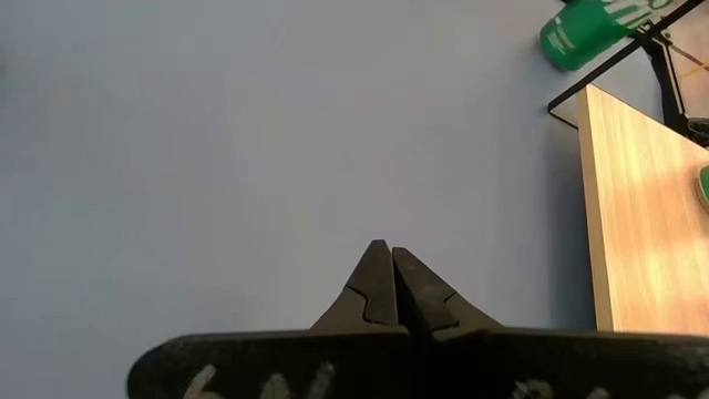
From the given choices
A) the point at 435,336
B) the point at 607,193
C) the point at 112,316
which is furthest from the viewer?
the point at 607,193

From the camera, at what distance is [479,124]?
328 mm

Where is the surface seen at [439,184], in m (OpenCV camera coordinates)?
(0.064, -0.013, 0.286)

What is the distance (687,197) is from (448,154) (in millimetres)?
236

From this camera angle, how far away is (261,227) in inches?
8.55

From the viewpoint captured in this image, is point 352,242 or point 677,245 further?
point 677,245

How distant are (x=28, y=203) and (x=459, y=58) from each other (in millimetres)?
346

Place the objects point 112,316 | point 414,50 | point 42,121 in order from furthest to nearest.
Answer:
1. point 414,50
2. point 42,121
3. point 112,316

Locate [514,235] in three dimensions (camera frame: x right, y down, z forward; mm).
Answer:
(129, 29, 296)

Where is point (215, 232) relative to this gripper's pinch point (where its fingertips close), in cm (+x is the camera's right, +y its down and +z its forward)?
(-9.3, 0.0, 9.6)

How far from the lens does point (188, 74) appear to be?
236 millimetres

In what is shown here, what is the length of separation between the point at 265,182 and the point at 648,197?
1.052 feet

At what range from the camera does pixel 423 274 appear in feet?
0.274

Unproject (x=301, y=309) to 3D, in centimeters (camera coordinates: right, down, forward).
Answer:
(-3.3, 6.3, 20.8)

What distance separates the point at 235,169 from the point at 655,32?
0.350m

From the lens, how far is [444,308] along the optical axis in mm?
67

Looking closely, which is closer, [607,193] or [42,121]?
[42,121]

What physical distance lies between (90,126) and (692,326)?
1.404 ft

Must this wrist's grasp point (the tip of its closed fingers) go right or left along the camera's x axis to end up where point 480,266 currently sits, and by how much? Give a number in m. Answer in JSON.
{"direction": "right", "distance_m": 0.081}

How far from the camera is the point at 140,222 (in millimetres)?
192

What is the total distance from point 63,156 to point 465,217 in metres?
0.263

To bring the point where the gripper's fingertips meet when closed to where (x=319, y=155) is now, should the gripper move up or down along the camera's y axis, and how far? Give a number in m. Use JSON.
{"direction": "up", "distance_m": 0.050}

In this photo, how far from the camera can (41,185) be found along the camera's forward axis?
0.591 feet

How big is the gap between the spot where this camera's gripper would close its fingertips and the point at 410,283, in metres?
0.030

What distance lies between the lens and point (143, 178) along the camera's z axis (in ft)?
0.660

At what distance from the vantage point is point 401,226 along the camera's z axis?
0.843ft

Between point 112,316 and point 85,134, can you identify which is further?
point 85,134
